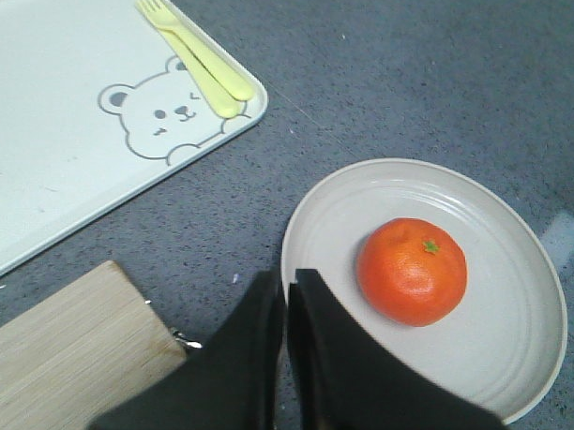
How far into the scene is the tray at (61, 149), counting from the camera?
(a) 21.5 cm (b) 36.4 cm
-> (b) 36.4 cm
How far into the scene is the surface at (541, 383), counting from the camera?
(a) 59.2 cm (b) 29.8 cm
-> (b) 29.8 cm
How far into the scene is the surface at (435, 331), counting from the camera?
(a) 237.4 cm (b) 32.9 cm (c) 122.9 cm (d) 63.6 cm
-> (b) 32.9 cm
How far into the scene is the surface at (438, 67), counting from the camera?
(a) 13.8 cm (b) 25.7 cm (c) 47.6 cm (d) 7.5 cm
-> (c) 47.6 cm
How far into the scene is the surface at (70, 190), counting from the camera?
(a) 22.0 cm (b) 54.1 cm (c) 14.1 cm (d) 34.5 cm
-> (d) 34.5 cm
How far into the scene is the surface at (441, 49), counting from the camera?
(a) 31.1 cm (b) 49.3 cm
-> (b) 49.3 cm
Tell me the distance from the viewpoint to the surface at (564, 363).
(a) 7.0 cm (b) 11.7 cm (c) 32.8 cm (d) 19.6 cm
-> (c) 32.8 cm
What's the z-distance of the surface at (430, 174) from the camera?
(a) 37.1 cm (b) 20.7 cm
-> (a) 37.1 cm
